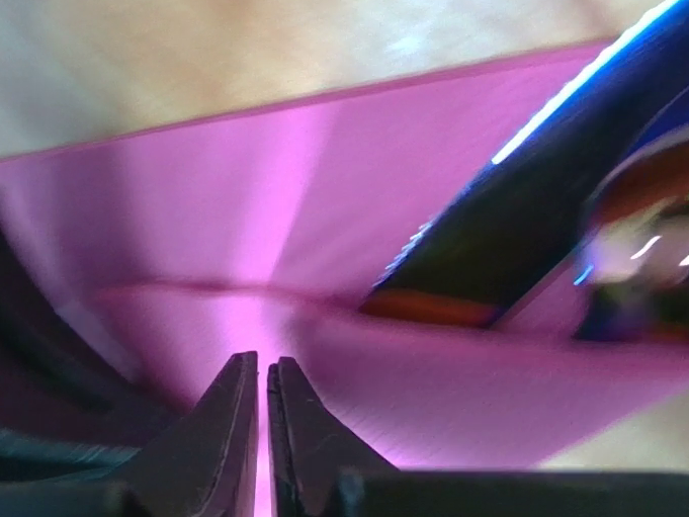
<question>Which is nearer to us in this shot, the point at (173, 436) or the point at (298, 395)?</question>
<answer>point at (173, 436)</answer>
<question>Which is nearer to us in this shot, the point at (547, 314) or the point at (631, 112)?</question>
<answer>point at (631, 112)</answer>
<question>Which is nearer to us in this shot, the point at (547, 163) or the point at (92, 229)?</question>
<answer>point at (547, 163)</answer>
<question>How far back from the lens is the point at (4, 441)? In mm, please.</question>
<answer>133</answer>
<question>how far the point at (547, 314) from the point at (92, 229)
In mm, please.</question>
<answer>126</answer>
